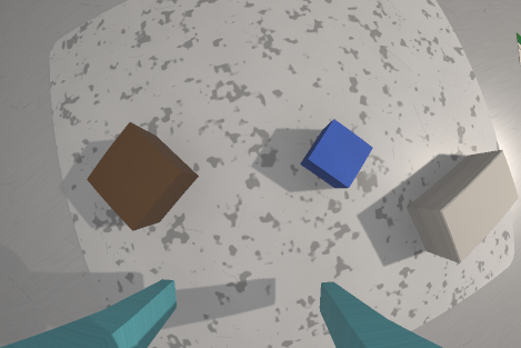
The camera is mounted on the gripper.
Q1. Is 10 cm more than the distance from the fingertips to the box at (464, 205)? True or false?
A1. false

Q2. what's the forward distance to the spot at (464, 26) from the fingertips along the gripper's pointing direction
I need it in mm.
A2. 30 mm

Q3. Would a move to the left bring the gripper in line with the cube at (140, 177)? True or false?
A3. true

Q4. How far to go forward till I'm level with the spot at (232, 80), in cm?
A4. 2.4 cm

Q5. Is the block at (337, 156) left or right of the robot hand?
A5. right

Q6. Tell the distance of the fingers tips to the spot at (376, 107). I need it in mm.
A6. 148 mm

